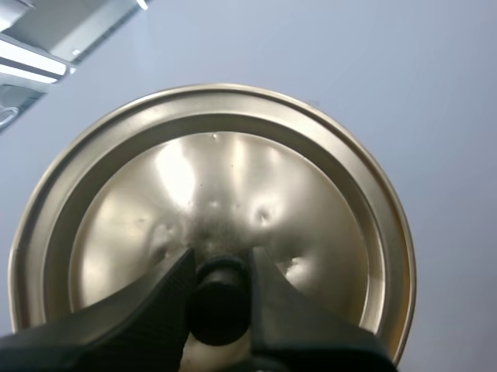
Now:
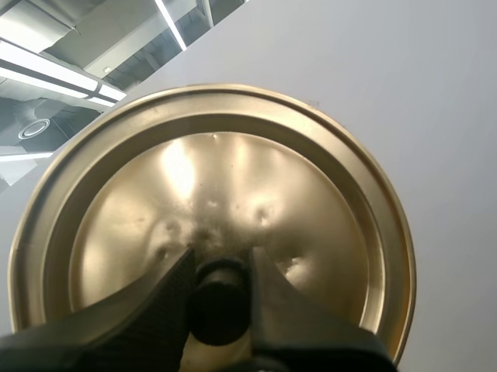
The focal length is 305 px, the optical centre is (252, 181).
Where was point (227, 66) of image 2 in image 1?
[189, 31]
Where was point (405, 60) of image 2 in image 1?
[378, 19]
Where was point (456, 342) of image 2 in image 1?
[435, 303]
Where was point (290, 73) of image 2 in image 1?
[258, 37]
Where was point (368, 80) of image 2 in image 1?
[340, 41]
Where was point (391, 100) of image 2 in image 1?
[365, 62]
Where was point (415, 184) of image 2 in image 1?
[393, 148]
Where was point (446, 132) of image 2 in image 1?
[422, 94]
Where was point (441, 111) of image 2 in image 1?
[416, 71]
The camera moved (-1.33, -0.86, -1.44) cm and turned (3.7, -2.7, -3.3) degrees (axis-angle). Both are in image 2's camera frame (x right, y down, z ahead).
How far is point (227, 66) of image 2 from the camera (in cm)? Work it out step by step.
In image 1: (189, 31)
Lens distortion: small
Without the rotation = (189, 31) rotated by (-3.7, 2.7, 3.3) degrees = (213, 53)
Disparity in x = 213 − 227 = -14 px
Pixels from centre = 213 − 252 = -39 px
Depth = (focal length × move right − pixels from centre × move ahead) ÷ disparity = (305 × (-1.33) − (-39) × (-1.44)) ÷ (-14) = (-405.65 − 56.16) ÷ (-14) = -461.81 ÷ (-14) = 33.0 cm
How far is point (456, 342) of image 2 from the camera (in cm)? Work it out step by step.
In image 1: (435, 303)
Lens distortion: small
Without the rotation = (435, 303) rotated by (-3.7, 2.7, 3.3) degrees = (453, 342)
Disparity in x = 453 − 456 = -3 px, too small to triangulate
Depth by eye ≈ 34.5 cm
